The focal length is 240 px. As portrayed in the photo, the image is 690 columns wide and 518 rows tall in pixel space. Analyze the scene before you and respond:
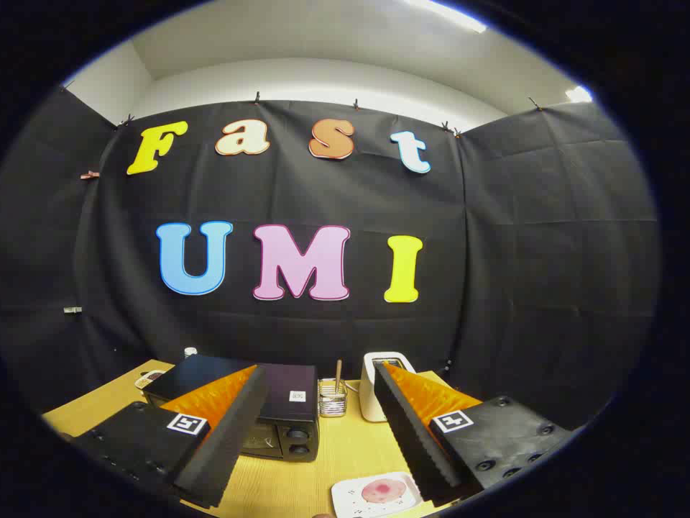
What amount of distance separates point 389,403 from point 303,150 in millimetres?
1001

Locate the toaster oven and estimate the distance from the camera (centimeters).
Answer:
[282, 414], 27.4 centimeters

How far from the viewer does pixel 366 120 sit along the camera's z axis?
95.8cm

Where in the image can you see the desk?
(318, 467)

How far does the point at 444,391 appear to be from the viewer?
0.094m

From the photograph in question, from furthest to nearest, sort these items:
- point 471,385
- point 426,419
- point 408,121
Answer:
point 408,121, point 471,385, point 426,419

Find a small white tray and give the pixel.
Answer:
(350, 498)

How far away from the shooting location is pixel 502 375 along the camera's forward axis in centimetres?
71.4

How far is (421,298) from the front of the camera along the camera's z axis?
0.926 meters

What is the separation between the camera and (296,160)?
33.88 inches

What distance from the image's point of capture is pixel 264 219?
821 millimetres

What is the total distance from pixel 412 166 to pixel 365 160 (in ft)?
0.728

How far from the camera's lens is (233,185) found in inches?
31.65

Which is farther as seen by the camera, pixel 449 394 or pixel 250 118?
pixel 250 118

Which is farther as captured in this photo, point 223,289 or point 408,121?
point 408,121

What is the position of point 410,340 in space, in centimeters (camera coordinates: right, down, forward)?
(28.1, 38.4, 90.2)

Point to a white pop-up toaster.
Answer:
(369, 401)

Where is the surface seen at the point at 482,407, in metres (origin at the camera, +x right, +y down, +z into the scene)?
(0.059, 0.067, 0.064)

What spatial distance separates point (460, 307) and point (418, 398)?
1.026 m

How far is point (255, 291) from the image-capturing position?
0.790 meters

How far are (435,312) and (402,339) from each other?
0.654 feet
